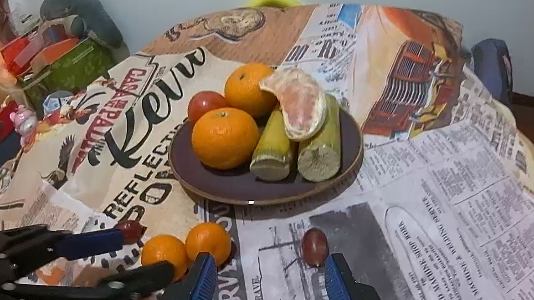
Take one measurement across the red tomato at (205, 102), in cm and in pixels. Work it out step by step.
Real span: about 4.0 cm
Endpoints: (187, 112), (221, 95)
Span in pixels = sqrt((221 - 187)^2 + (112 - 95)^2) = 38 px
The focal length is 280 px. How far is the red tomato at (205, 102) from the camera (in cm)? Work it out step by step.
Depth = focal length * real span / span in pixels = 280 * 4.0 / 38 = 29.5 cm
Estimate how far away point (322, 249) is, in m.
0.193
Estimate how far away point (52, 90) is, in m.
1.095
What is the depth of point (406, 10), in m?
0.444
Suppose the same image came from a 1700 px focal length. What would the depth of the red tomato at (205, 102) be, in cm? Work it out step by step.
Depth = focal length * real span / span in pixels = 1700 * 4.0 / 38 = 178.9 cm
